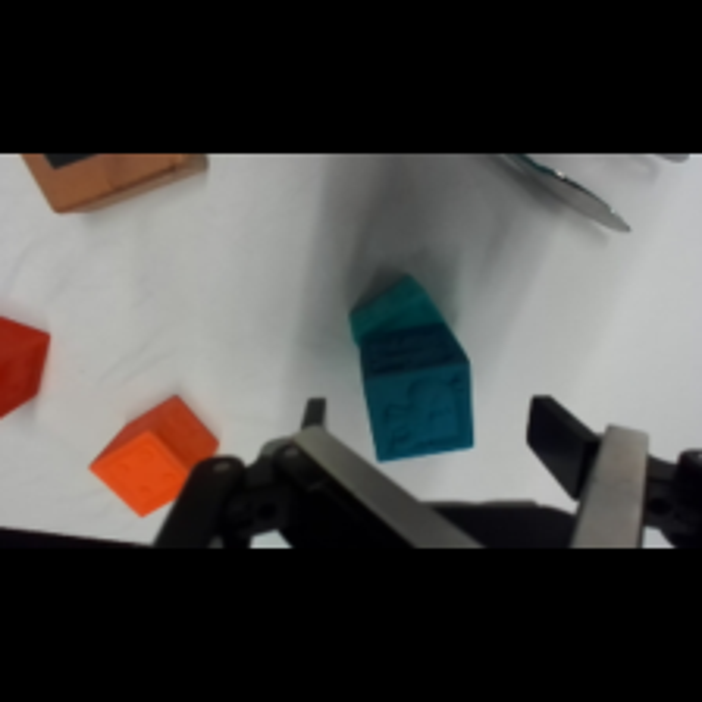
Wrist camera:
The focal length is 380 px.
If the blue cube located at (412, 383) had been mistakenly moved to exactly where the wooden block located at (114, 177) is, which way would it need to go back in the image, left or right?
right
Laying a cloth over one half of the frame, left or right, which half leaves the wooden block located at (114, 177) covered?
left
